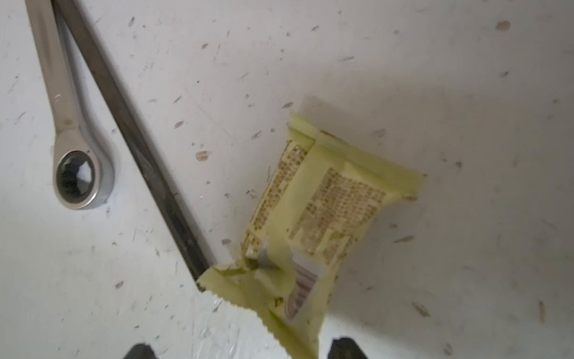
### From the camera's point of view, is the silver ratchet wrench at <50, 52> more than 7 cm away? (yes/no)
Yes.

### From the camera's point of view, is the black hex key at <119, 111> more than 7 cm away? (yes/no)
Yes.

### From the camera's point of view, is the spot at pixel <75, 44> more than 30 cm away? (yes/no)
No.

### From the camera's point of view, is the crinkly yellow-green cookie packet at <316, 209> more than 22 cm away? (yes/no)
No.

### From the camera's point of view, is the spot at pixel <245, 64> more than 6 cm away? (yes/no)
Yes.

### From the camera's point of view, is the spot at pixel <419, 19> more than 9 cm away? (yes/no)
Yes.

